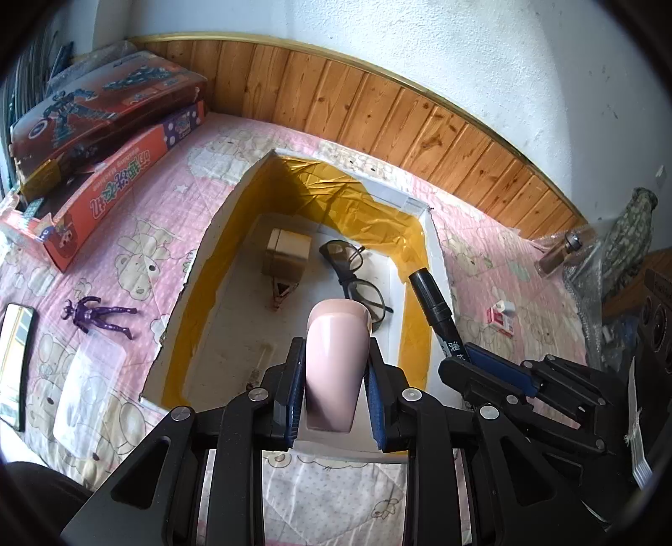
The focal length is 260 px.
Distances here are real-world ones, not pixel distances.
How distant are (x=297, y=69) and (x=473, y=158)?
496 mm

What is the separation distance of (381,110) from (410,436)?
2.097 ft

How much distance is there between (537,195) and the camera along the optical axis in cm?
58.3

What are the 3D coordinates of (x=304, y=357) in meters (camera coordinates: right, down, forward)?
(-0.011, 0.032, 0.103)

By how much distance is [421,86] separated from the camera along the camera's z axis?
44.6cm

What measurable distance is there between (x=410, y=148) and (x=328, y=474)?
680 millimetres

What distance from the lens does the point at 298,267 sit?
0.30m

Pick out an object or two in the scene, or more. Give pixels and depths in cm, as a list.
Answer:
- box (235, 219): 25.8 cm
- pink holder (336, 360): 8.8 cm

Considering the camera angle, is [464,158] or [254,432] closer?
[254,432]

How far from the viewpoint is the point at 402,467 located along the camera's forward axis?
0.23 meters

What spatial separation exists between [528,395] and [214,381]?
0.870ft

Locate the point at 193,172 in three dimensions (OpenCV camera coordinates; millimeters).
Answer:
(-244, -186, 383)

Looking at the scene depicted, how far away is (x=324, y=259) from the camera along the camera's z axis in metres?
0.36

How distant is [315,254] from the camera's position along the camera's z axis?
0.36 m

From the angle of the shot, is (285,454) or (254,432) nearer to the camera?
(254,432)

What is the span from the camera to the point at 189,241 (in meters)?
0.31

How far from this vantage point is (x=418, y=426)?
2.51 inches
